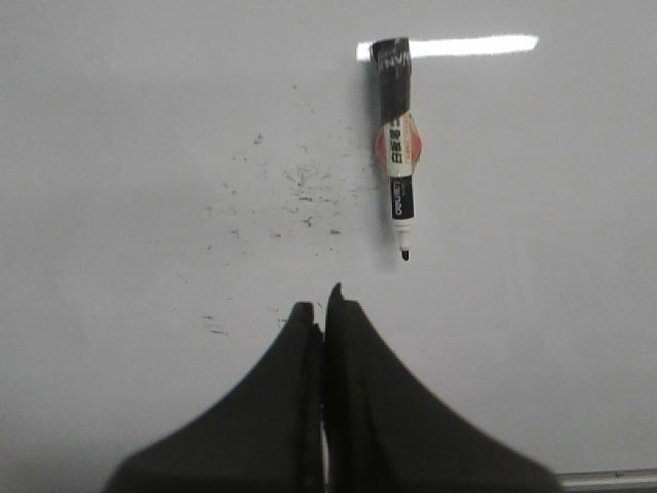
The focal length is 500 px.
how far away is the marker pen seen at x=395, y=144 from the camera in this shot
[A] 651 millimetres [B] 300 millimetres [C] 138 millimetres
B
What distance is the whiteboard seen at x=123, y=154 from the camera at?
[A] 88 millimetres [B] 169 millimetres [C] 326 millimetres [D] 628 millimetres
C
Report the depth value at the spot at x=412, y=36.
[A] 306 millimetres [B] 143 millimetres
A
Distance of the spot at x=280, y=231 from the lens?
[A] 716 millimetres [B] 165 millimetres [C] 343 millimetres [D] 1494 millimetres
C
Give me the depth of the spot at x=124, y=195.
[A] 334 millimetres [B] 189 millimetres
A
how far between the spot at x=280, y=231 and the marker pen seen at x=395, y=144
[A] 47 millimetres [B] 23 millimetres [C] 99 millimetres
C
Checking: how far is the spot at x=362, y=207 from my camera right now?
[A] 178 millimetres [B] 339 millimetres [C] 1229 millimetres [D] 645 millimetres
B
